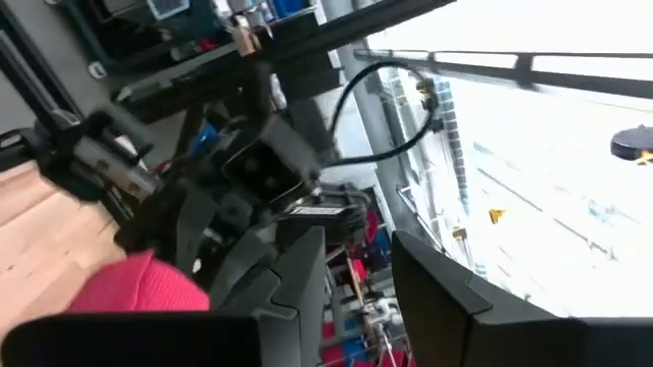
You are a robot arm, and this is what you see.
How much do I need to move up or down, in my own frame, to center the gripper on the roll at (143,294) (cm)? A rough figure will do. Digits only. Positive means up.
-2
State whether the roll at (143,294) appears left or right of the gripper.
left
